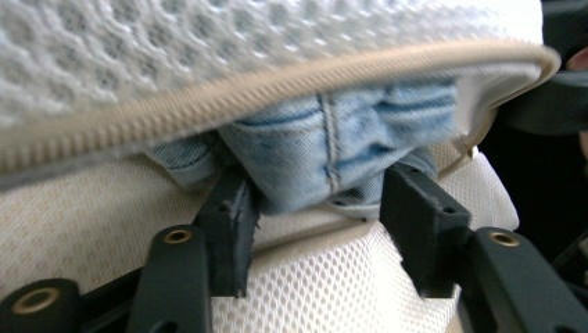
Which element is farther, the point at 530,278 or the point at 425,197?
the point at 425,197

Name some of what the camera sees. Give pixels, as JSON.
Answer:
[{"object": "mesh bag", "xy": [208, 63]}]

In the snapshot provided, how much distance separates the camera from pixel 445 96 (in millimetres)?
85

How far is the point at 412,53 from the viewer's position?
0.246ft

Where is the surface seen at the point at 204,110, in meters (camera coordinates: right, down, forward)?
(-0.019, -0.012, 0.065)

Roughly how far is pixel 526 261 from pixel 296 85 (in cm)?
6.0

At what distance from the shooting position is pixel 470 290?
0.221 feet

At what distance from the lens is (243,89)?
6.7cm

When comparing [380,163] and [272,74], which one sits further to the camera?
[380,163]

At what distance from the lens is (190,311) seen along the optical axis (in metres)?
0.050

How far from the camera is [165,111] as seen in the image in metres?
0.062

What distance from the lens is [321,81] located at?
7.1 cm

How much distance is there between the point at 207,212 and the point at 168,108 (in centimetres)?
2.6

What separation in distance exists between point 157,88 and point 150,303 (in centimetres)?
4.1

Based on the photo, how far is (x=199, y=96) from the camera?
0.064 m

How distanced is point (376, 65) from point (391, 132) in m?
0.024

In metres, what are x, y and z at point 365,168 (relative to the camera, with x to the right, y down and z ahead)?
(0.022, 0.001, 0.092)

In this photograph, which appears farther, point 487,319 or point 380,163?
point 380,163
